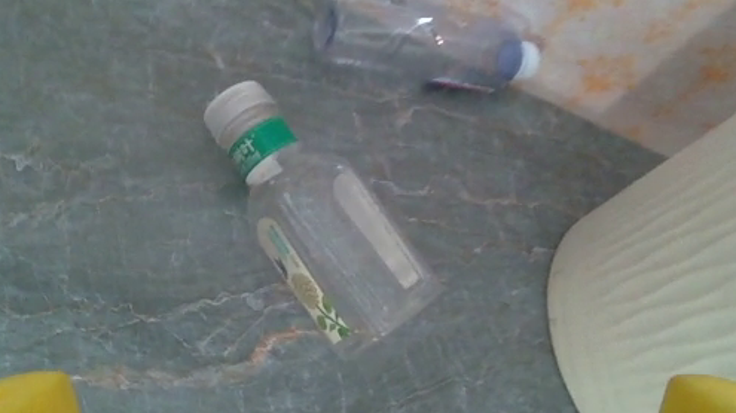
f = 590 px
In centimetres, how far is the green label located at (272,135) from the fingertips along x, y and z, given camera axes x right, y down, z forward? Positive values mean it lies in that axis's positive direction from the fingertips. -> (-4.9, -6.2, 22.9)
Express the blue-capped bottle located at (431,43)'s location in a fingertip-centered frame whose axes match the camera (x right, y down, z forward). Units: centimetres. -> (5.0, -13.6, 32.3)
